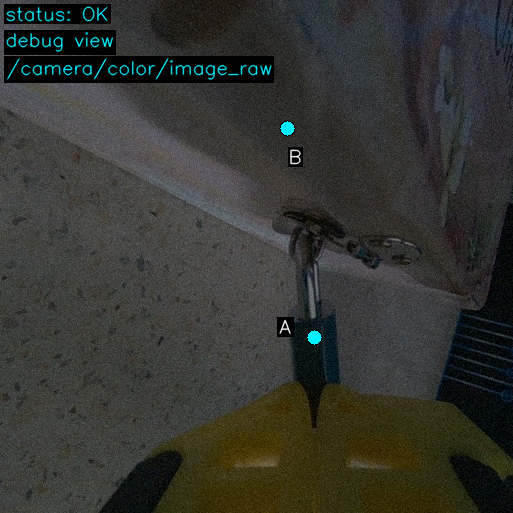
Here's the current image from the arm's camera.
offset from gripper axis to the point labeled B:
0.2 inches to the left / 2.4 inches up
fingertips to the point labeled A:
0.6 inches
